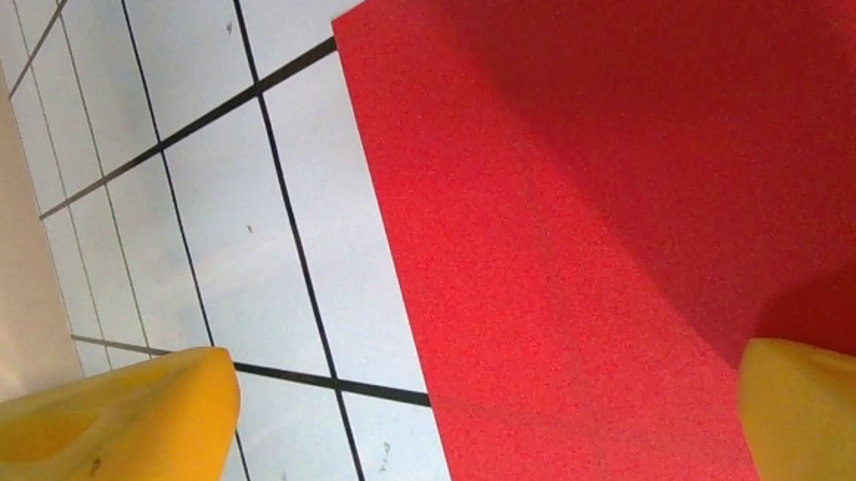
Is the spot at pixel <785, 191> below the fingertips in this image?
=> no
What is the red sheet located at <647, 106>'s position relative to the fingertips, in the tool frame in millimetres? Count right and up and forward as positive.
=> 28, 36, 26
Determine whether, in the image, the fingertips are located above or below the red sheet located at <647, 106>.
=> below
